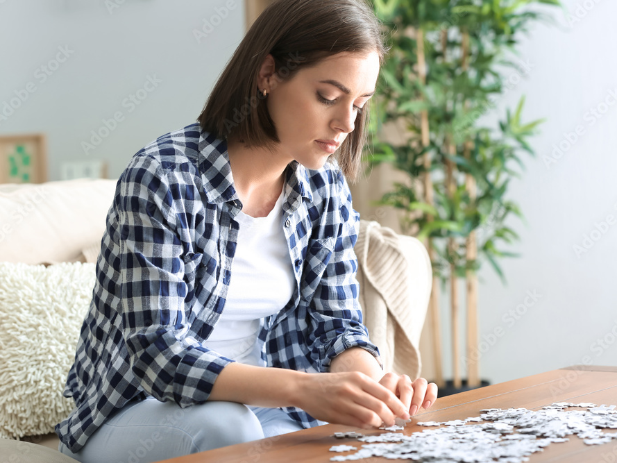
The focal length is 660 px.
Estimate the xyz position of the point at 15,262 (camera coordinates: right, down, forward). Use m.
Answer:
(-0.71, 0.08, 1.60)

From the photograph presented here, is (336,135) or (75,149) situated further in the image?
(75,149)

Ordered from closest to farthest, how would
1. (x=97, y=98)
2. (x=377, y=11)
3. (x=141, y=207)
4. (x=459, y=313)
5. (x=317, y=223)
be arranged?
(x=141, y=207)
(x=317, y=223)
(x=377, y=11)
(x=459, y=313)
(x=97, y=98)

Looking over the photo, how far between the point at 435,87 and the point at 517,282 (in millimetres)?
986

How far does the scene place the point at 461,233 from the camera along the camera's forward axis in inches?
104

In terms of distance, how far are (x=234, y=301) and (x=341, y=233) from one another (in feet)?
1.00

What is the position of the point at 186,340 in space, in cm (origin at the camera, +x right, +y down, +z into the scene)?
(-19, 17, 104)

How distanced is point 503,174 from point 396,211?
0.50 metres

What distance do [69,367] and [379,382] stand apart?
80 centimetres

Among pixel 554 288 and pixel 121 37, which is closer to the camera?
pixel 554 288

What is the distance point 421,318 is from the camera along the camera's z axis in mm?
1904

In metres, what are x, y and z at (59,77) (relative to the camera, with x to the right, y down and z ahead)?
(-1.42, -0.88, 3.75)

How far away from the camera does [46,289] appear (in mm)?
1512

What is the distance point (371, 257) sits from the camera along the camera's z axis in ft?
6.08

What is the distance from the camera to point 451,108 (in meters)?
2.77

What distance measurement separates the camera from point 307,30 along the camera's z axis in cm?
115

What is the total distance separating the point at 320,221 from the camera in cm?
137

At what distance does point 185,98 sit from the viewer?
383 centimetres

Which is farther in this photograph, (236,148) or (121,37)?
(121,37)

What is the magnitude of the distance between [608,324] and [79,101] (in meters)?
2.99

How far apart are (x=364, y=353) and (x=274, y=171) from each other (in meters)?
0.39

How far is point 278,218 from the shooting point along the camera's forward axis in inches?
51.8

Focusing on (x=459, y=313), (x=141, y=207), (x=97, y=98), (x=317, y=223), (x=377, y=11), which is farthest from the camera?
(x=97, y=98)
